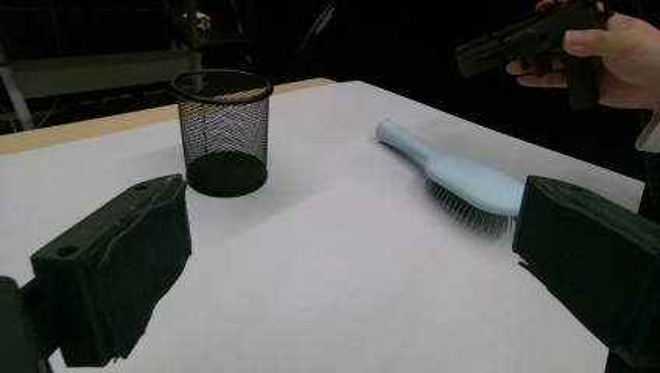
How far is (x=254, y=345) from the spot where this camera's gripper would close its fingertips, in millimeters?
147

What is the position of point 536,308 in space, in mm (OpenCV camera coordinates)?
(160, 95, 260)

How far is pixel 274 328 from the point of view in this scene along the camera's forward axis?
219 mm

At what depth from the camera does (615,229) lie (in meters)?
0.067

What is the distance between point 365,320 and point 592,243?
0.598 ft

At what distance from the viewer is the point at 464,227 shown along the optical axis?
13.20 inches

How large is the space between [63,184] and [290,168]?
21.8cm

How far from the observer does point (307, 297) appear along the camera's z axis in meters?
0.243

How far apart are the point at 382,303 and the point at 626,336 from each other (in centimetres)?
18.9

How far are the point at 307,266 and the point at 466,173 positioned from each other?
191 mm

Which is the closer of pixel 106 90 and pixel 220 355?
pixel 220 355

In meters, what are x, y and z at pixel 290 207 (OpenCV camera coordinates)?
(-0.038, 0.020, 0.327)

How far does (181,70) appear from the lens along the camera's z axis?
1684 mm

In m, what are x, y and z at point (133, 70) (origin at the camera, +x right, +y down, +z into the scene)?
(-0.897, -0.531, 1.531)

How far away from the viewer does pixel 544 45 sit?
312mm

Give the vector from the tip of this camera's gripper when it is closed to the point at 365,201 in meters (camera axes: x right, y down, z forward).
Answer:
(0.027, 0.013, 0.239)

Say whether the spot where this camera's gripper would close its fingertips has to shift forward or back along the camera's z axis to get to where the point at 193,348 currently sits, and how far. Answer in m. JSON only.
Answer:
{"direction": "forward", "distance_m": 0.089}

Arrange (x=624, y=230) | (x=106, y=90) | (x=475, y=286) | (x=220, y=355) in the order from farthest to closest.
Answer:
(x=106, y=90) → (x=475, y=286) → (x=220, y=355) → (x=624, y=230)

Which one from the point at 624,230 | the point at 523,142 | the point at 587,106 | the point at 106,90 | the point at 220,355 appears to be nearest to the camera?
the point at 624,230

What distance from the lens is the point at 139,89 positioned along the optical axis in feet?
6.516

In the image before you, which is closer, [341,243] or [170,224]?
[170,224]

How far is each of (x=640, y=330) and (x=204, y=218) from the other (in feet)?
0.953

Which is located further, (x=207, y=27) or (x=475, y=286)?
(x=207, y=27)

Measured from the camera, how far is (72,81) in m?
1.395

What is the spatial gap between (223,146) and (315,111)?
0.265 m

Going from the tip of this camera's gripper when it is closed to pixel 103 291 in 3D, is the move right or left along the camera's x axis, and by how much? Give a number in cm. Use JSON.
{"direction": "left", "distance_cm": 4.9}

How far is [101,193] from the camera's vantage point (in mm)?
309
